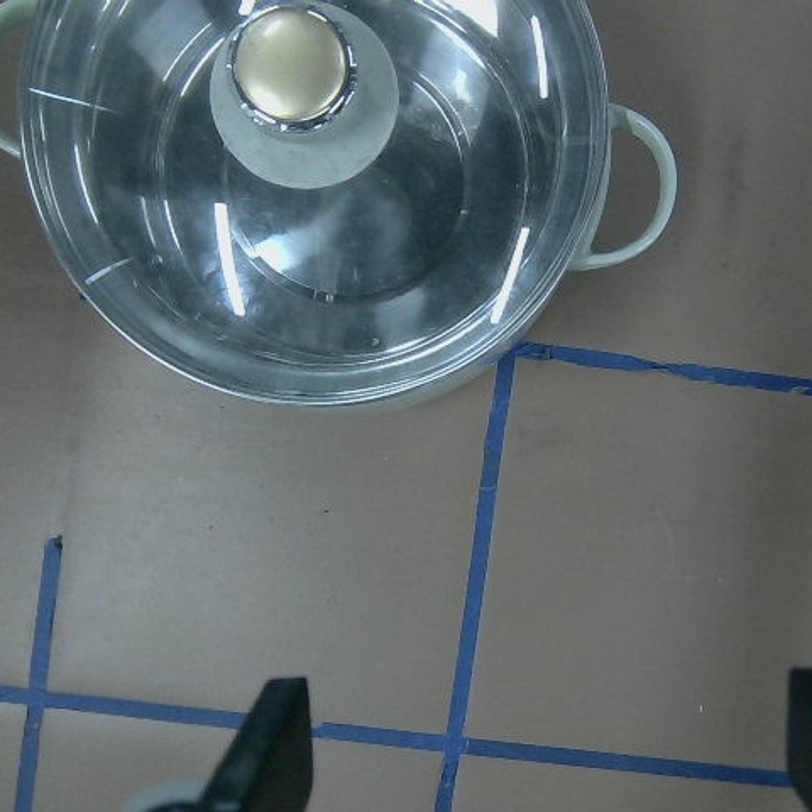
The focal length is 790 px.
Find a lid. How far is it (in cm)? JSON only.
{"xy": [322, 203], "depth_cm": 41.5}
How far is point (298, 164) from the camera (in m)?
0.286
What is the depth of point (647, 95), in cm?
46.6
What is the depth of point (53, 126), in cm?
32.3
